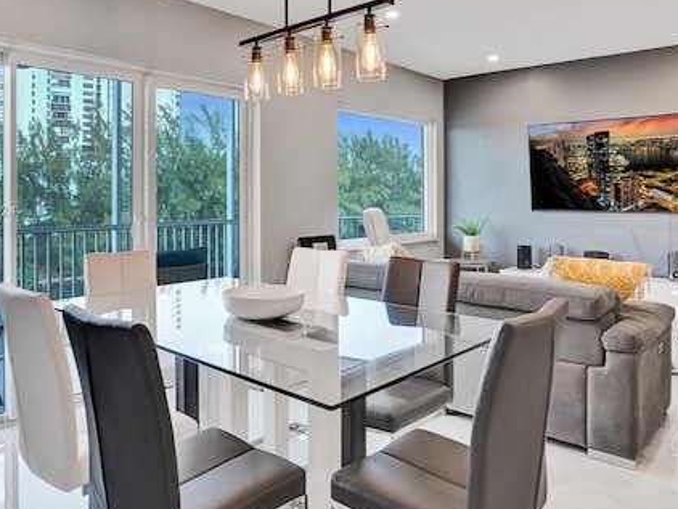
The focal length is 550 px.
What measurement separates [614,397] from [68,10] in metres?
3.67

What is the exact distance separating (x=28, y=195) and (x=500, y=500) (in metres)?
3.06

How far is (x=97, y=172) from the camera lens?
11.6ft

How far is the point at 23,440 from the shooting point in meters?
1.79

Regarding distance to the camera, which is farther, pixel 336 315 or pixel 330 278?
pixel 330 278

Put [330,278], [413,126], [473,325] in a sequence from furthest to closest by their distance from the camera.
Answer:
[413,126] > [330,278] > [473,325]

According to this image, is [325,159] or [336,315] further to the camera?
[325,159]

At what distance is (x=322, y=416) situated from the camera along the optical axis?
5.34 ft

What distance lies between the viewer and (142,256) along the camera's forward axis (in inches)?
122

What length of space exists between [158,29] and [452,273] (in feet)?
8.64

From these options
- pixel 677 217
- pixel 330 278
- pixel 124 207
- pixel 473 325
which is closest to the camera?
pixel 473 325

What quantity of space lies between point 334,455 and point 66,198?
2.59m

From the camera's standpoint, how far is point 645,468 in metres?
2.71

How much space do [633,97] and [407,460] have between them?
515 centimetres

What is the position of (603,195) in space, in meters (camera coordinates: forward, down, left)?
(5.70, -0.63, -2.72)

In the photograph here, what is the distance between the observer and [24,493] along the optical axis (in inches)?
96.3

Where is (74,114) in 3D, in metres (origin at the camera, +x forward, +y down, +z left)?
(3.40, -0.89, 1.69)

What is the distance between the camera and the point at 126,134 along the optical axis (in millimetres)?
3641

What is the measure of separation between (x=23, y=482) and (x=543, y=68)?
591cm

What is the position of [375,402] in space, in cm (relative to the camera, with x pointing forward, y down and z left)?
(221, 57, -14)

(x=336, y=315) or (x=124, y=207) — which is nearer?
(x=336, y=315)

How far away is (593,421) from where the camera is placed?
2.76 metres

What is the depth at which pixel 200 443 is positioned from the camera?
173 centimetres
